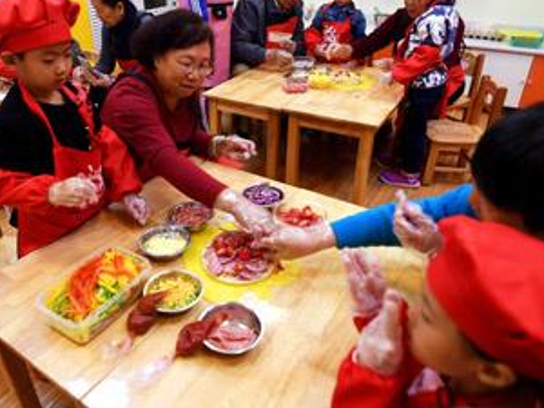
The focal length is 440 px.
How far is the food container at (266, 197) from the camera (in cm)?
162.9
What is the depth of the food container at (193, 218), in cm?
152.5
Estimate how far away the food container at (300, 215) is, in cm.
150.3
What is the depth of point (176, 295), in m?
1.237
